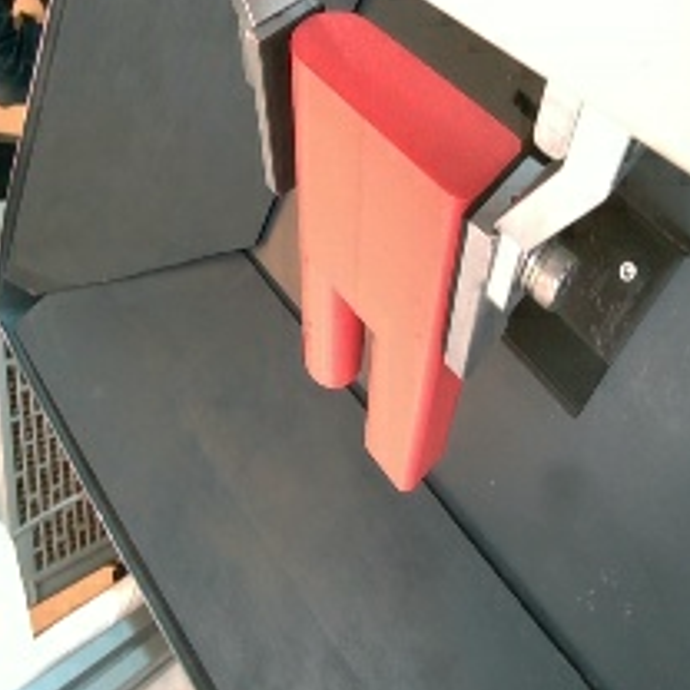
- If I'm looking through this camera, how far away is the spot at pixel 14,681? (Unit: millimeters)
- 381 millimeters
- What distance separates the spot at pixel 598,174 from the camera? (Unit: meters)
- 0.089 meters
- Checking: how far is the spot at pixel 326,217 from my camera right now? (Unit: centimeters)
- 14.7 centimeters
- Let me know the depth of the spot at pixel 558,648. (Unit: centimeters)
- 39.0 centimeters
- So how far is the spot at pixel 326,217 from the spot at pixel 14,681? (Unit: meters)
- 0.396 meters
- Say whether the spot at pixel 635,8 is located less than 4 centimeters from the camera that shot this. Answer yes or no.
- no
